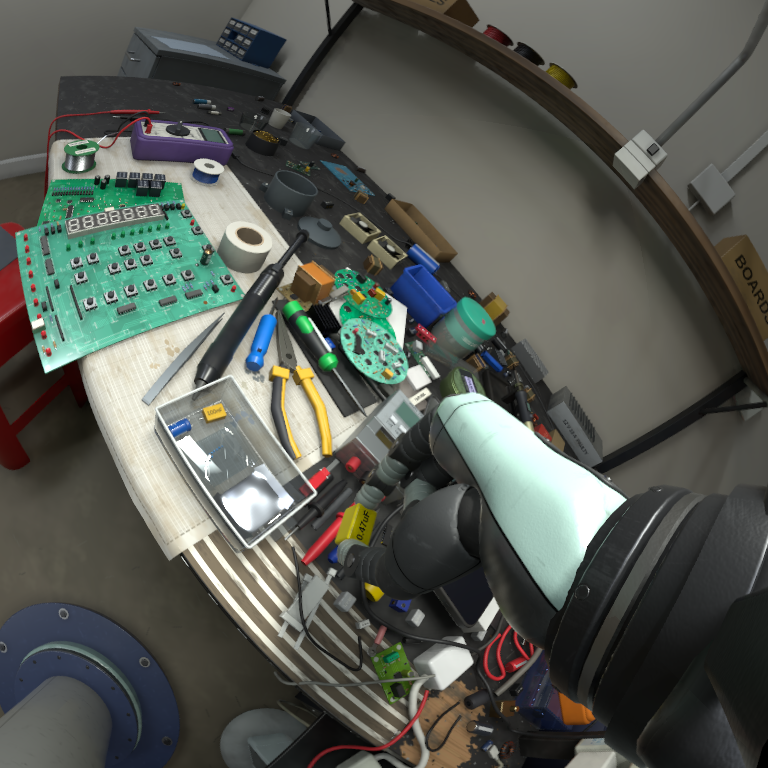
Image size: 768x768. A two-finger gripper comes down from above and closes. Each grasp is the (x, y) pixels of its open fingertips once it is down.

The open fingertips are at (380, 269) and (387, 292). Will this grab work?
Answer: No

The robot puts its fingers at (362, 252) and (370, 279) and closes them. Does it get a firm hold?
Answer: Yes

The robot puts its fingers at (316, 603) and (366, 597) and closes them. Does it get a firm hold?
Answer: No

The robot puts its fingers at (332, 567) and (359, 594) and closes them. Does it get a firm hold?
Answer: No

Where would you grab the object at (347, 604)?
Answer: [[327, 588], [355, 615]]

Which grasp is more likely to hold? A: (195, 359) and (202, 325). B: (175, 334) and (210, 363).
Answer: B

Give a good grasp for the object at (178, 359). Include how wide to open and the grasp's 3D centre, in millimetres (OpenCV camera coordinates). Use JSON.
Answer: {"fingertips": [[177, 343], [201, 361]], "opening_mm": 30, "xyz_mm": [-176, -29, 275]}

